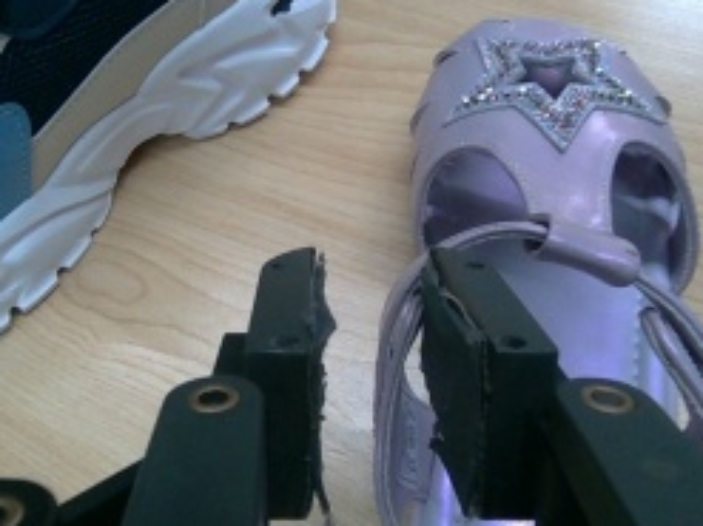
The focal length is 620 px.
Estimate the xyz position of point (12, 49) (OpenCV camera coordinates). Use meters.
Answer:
(-0.082, -0.052, 0.146)

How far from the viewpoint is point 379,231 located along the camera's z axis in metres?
0.189

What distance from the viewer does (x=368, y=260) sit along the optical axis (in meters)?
0.184

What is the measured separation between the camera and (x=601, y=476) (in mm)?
58

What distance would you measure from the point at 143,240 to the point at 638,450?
0.537 feet

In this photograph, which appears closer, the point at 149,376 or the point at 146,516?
the point at 146,516

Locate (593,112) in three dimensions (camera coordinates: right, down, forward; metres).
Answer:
(0.055, -0.034, 0.144)

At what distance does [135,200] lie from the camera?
20.1cm

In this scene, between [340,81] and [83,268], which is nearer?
[83,268]

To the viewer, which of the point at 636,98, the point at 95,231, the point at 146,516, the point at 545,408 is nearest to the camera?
the point at 146,516

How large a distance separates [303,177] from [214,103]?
38 millimetres

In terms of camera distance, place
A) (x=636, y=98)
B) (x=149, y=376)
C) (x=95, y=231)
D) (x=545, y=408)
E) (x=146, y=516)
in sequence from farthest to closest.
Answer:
(x=95, y=231) > (x=149, y=376) > (x=636, y=98) > (x=545, y=408) > (x=146, y=516)

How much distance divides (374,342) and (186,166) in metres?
0.090

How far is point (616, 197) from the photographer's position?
5.54 inches

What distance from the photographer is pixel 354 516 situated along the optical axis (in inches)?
5.82

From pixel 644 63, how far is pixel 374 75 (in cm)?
9.2

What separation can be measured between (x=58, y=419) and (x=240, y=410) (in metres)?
0.122

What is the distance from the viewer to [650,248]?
0.142m

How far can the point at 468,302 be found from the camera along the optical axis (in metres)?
0.085

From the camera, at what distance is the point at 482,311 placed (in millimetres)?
82

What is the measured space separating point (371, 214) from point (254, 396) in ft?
0.416

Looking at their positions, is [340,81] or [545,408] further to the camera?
[340,81]

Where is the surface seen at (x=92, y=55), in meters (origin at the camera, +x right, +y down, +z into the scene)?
(-0.069, -0.055, 0.161)
